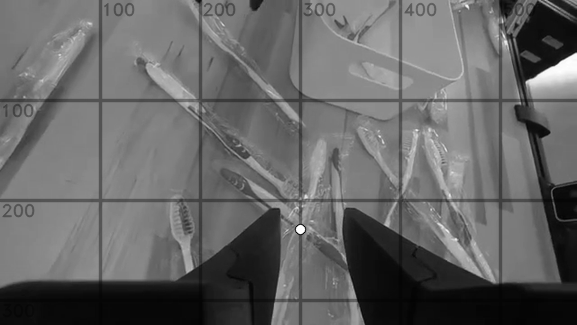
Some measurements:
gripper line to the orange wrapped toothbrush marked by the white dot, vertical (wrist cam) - down by 7.0 cm
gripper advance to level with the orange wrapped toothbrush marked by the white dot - 10.1 cm
